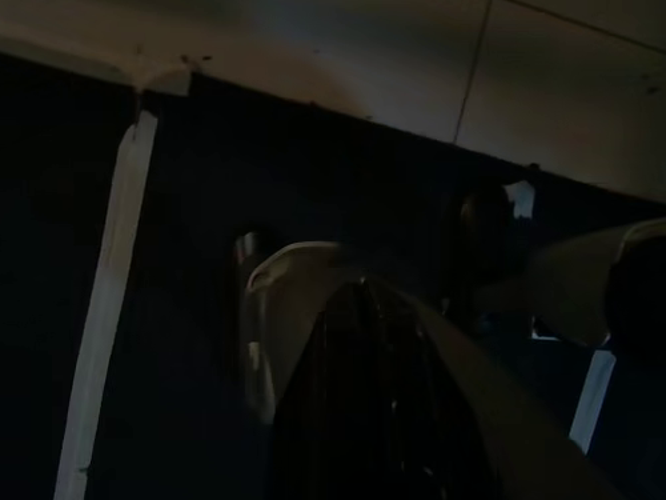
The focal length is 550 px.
the spot at pixel (609, 55) observed depth (inches) ... 26.8
depth gap the spot at pixel (382, 11) vs the spot at pixel (546, 320) (inches) ... 7.2
3D dist the spot at pixel (382, 11) to the spot at pixel (609, 55) (inches) ... 11.9
measured depth of the spot at pixel (85, 151) (inches) ... 23.1
camera depth of the spot at pixel (67, 326) (inches) ... 24.2
the spot at pixel (69, 431) camera depth (inches) ... 25.1
the spot at pixel (397, 220) range from camera (inches) ... 25.9
